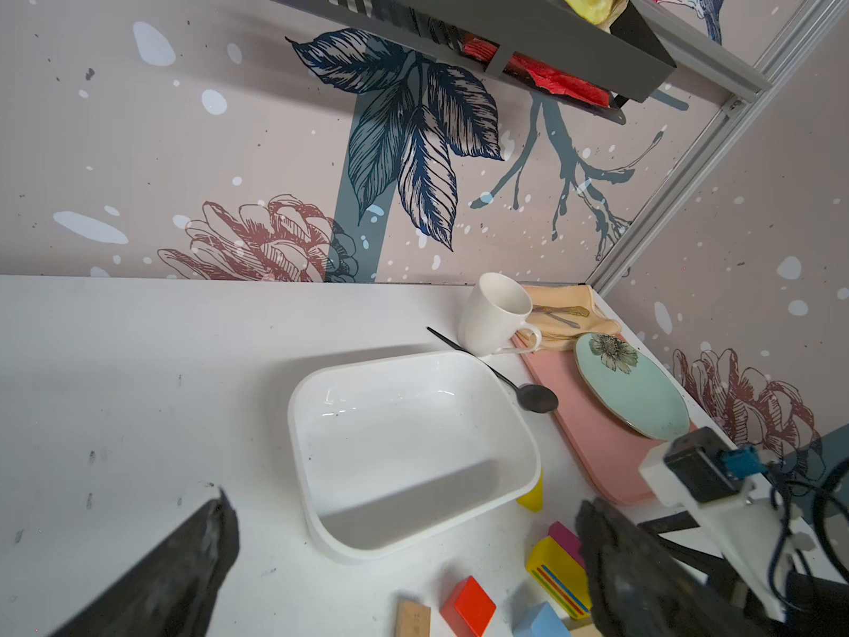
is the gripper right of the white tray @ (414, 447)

no

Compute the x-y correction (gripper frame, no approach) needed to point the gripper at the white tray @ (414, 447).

0.013 meters right, 0.223 meters down

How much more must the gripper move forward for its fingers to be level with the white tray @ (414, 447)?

approximately 0.233 meters

